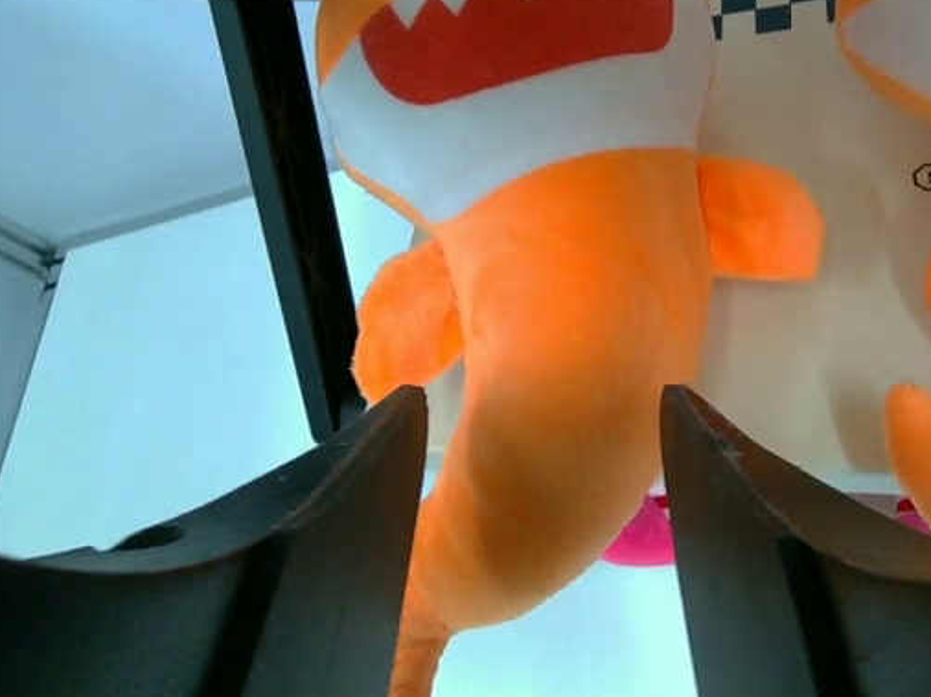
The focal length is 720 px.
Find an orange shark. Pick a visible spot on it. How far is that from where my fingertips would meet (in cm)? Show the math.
Where the fingertips would meet: at (542, 400), depth ≈ 14.9 cm
Orange shark: at (517, 48), depth ≈ 16.8 cm
Forward = object depth - fingertip depth = 16.8 - 14.9 = 1.9 cm
Right of the fingertips ≈ -0.6 cm
Down from the fingertips ≈ -7.9 cm
Distance = √(forward² + right² + down²) = √(1.9² + (-0.6)² + (-7.9)²) = 8.1 cm
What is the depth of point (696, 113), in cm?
18.6
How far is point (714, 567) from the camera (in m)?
0.103
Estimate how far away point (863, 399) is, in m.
0.185
